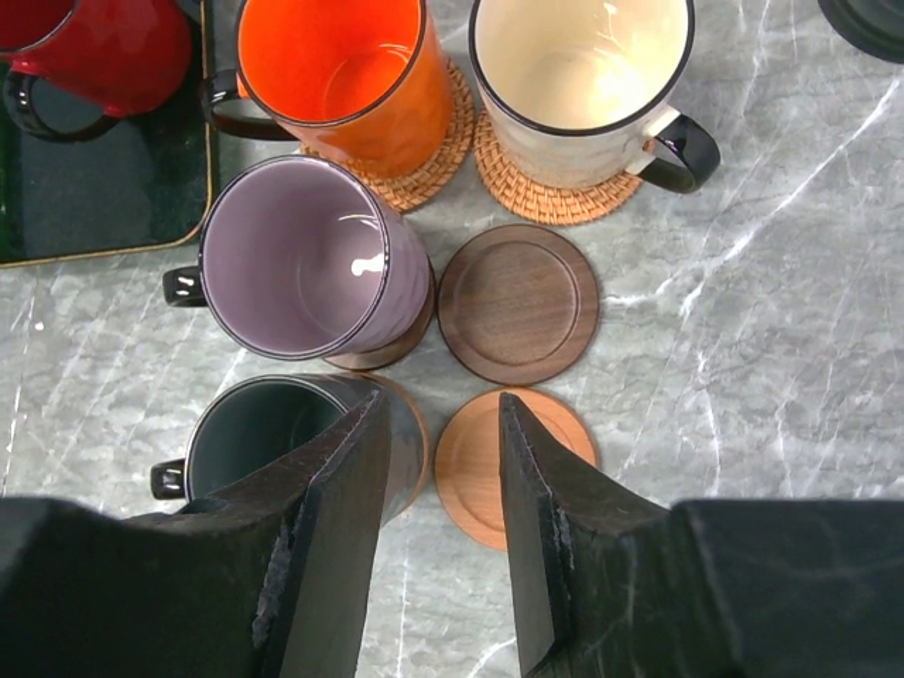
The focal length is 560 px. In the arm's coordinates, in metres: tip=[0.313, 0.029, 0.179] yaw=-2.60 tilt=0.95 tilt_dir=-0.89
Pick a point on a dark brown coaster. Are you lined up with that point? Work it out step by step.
Dark brown coaster: at (519, 293)
Spot straight below the gripper: (512, 388)
Gap right in the picture: about 0.005 m
Gap up in the picture: about 0.052 m
Picture right, in the arm's axes = (cos(yaw), sin(yaw)) = (cos(-2.60), sin(-2.60)) = (-0.857, -0.516)
Picture up, in the arm's axes = (-sin(yaw), cos(yaw)) = (0.516, -0.857)
Move = gap right * picture right + gap up * picture up = 0.005 * (-0.857, -0.516) + 0.052 * (0.516, -0.857) = (0.023, -0.047) m
Goal = tip + move = (0.313, 0.029) + (0.023, -0.047) = (0.336, -0.018) m
Length of the move = sqrt(0.023^2 + (-0.047)^2) = 0.052 m
Lined up (within 0.02 m)? 0.052 >= 0.02, so no
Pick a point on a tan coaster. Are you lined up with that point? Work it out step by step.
Tan coaster: at (547, 205)
Spot straight below the gripper: (512, 388)
Gap right in the picture: about 0.021 m
Gap up in the picture: about 0.101 m
Picture right, in the arm's axes = (cos(yaw), sin(yaw)) = (cos(-2.60), sin(-2.60)) = (-0.857, -0.516)
Picture up, in the arm's axes = (-sin(yaw), cos(yaw)) = (0.516, -0.857)
Move = gap right * picture right + gap up * picture up = 0.021 * (-0.857, -0.516) + 0.101 * (0.516, -0.857) = (0.034, -0.097) m
Goal = tip + move = (0.313, 0.029) + (0.034, -0.097) = (0.347, -0.068) m
Length of the move = sqrt(0.034^2 + (-0.097)^2) = 0.103 m
Lined up (within 0.02 m)? 0.103 >= 0.02, so no
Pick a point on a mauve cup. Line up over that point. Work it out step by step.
Mauve cup: at (312, 269)
Spot straight below the gripper: (512, 388)
Gap right in the picture: about -0.114 m
Gap up in the picture: about 0.067 m
Picture right, in the arm's axes = (cos(yaw), sin(yaw)) = (cos(-2.60), sin(-2.60)) = (-0.857, -0.516)
Picture up, in the arm's axes = (-sin(yaw), cos(yaw)) = (0.516, -0.857)
Move = gap right * picture right + gap up * picture up = -0.114 * (-0.857, -0.516) + 0.067 * (0.516, -0.857) = (0.132, 0.001) m
Goal = tip + move = (0.313, 0.029) + (0.132, 0.001) = (0.445, 0.030) m
Length of the move = sqrt(0.132^2 + 0.001^2) = 0.132 m
Lined up before the move (within 0.02 m)? 0.132 >= 0.02, so no
